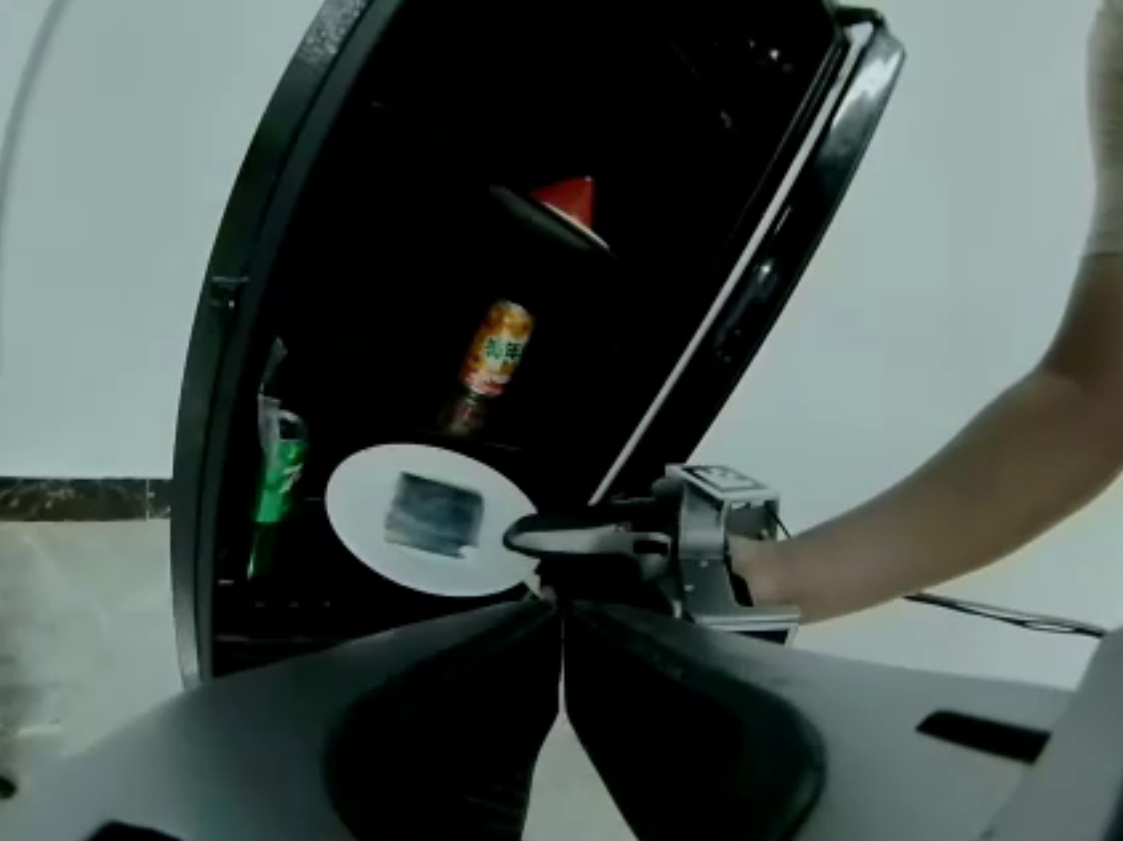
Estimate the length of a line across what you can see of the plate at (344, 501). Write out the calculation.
Physical size ≈ 12.2 cm
Opposite edges: (331, 521), (512, 521)
Size in pixels = 512 - 331 = 181 px
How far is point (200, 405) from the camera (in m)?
0.189
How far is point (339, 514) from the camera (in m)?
0.231
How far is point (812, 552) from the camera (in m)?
0.218
